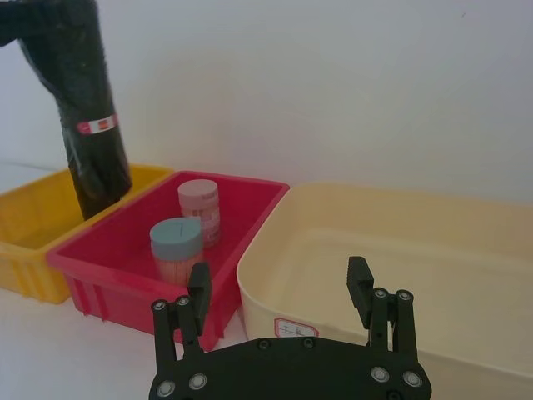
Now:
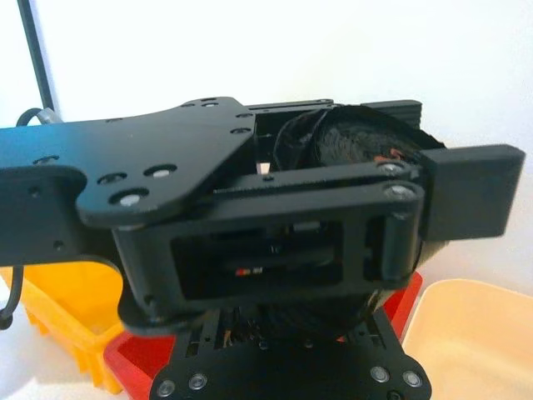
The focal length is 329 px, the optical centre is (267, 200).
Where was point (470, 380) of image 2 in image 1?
[327, 248]
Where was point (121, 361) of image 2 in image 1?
[59, 258]
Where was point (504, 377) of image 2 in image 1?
[349, 243]
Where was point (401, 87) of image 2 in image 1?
[259, 46]
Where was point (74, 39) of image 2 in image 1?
out of view
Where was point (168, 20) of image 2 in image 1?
out of view
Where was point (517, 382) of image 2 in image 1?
[357, 244]
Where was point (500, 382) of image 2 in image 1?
[347, 246]
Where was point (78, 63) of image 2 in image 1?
out of view
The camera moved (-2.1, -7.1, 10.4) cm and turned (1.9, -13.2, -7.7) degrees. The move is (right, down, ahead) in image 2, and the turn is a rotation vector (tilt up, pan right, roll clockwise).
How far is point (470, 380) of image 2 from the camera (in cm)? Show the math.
Same point in image 1: (327, 248)
Lens distortion: small
Without the rotation = (327, 248) rotated by (-1.9, 13.2, 7.7) degrees = (402, 277)
Disparity in y = 277 - 380 = -103 px
Pixels from centre = 277 - 200 = 77 px
Depth = (focal length * move down - pixels from centre * move ahead) / disparity = (329 * (-7.1) - 77 * 10.4) / (-103) = (-2335.9 - 800.8) / (-103) = -3136.7 / (-103) = 30.5 cm
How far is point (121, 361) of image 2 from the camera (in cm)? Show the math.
Same point in image 1: (59, 258)
Lens distortion: small
Without the rotation = (59, 258) rotated by (-1.9, 13.2, 7.7) degrees = (146, 242)
Disparity in y = 242 - 361 = -119 px
Pixels from centre = 242 - 200 = 42 px
Depth = (focal length * move down - pixels from centre * move ahead) / disparity = (329 * (-7.1) - 42 * 10.4) / (-119) = (-2335.9 - 436.8) / (-119) = -2772.7 / (-119) = 23.3 cm
